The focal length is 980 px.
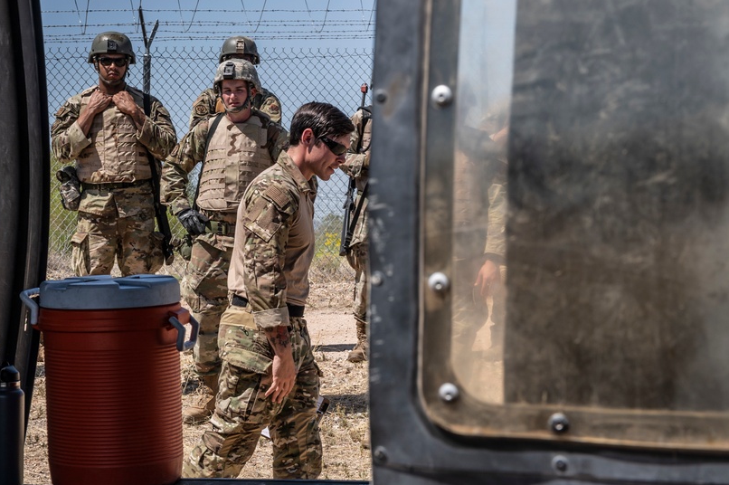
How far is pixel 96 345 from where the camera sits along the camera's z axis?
2448mm

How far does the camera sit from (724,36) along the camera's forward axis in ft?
3.37

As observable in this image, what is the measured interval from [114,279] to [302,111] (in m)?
1.55

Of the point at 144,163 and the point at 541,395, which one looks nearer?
the point at 541,395

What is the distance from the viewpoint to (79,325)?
2.45m

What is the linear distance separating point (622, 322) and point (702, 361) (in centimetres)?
9

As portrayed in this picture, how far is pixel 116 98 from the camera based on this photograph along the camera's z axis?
7028mm

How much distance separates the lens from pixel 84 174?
283 inches

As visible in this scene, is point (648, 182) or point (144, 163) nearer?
point (648, 182)

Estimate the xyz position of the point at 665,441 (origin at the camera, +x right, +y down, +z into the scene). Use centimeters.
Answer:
(31, 21, 103)

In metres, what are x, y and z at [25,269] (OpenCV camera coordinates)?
(-0.95, 0.08, 2.76)

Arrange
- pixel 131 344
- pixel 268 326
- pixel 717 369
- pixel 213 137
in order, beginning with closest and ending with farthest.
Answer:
pixel 717 369 < pixel 131 344 < pixel 268 326 < pixel 213 137

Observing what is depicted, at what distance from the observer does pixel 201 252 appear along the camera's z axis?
6.18 metres

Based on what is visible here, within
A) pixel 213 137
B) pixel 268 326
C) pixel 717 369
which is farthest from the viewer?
pixel 213 137

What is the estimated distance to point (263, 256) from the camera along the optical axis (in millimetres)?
3739

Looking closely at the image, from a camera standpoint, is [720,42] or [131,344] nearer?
[720,42]

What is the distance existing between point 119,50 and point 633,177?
647cm

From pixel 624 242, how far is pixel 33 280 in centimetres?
214

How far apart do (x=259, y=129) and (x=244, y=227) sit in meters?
2.58

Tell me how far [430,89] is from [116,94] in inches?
250

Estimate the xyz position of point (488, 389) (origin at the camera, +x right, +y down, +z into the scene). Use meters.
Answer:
(0.14, 0.16, 1.09)

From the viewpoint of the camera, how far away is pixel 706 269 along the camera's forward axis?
103 centimetres

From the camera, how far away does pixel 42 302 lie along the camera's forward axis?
254cm
